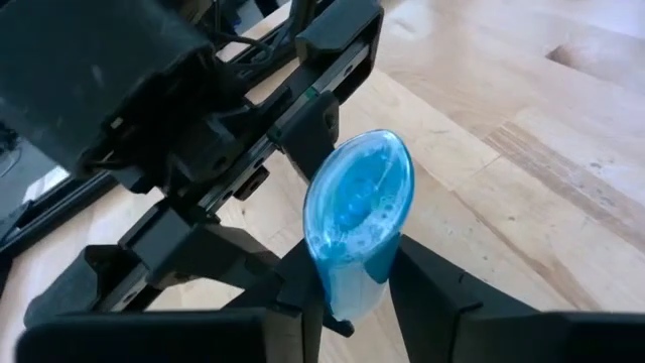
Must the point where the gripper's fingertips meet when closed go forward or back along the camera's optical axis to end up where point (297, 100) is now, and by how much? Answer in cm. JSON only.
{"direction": "forward", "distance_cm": 2.9}

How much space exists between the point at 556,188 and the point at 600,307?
7.6cm

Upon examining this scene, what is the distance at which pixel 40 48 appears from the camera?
0.264 ft

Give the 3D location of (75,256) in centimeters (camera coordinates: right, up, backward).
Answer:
(-30.3, -8.7, -39.1)

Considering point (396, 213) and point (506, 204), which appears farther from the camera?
point (506, 204)

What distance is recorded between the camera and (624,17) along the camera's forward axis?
266 mm

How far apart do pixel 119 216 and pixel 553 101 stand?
470 millimetres

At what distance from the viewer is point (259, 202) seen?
317 millimetres

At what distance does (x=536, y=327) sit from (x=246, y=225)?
0.286m

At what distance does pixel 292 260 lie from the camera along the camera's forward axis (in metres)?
0.082

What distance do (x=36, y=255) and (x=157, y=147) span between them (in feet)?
1.495

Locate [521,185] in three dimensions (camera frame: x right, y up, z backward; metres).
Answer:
(0.135, 0.000, -0.223)

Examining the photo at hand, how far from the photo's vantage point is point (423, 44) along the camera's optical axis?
353 mm

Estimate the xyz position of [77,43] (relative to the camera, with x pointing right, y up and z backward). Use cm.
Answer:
(-6.3, 3.6, -8.3)

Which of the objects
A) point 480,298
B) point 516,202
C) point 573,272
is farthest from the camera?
point 516,202

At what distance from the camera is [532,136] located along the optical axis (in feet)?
0.786

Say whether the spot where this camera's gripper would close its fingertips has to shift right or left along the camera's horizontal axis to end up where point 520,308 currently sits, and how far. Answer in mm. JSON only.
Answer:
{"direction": "right", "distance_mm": 26}

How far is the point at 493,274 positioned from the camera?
0.651 ft

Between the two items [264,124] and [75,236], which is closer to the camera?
[264,124]

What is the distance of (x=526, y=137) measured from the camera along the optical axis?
0.241 m

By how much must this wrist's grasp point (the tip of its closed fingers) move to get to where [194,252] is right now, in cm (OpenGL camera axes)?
(-6.0, -0.7, -1.5)

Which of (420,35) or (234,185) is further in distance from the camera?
(420,35)

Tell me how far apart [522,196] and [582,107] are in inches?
3.42

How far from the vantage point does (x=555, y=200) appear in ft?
0.682

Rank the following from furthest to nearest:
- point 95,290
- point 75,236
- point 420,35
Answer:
point 75,236, point 420,35, point 95,290

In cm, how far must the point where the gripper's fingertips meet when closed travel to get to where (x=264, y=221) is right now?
20.2

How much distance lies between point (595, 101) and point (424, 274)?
0.250 meters
